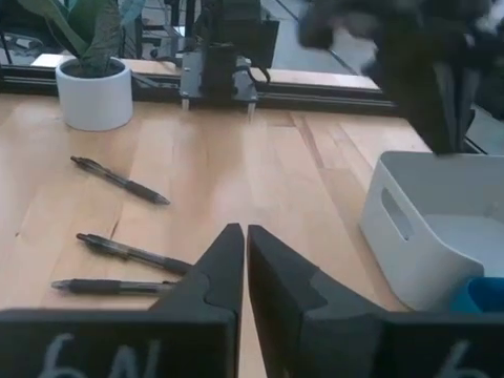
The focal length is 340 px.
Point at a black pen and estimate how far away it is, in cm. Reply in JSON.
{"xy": [86, 164], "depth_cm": 40.2}
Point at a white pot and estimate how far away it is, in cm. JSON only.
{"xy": [96, 99], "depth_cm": 44.2}
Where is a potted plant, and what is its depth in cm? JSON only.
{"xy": [84, 25], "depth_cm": 39.2}
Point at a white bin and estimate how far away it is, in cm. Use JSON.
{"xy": [456, 222], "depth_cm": 38.4}
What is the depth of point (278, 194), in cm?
39.7
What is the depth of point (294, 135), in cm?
51.0
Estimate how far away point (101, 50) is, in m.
0.426
